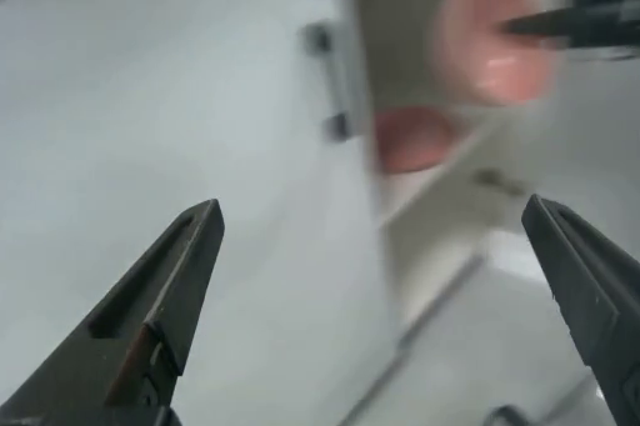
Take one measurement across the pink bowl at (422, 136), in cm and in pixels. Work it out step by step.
Real size: about 11.5 cm
Edge pixels: (378, 143), (455, 132)
Apparent size = sqrt((455 - 378)^2 + (143 - 132)^2) = 78 px
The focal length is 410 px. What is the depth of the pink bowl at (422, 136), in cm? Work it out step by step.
Depth = focal length * real size / apparent size = 410 * 11.5 / 78 = 60.4 cm
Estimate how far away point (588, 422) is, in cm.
69.7
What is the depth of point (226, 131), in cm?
28.7
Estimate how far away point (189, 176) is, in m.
0.28
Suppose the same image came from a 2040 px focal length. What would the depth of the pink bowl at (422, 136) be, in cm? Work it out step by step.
Depth = focal length * real size / apparent size = 2040 * 11.5 / 78 = 300.8 cm
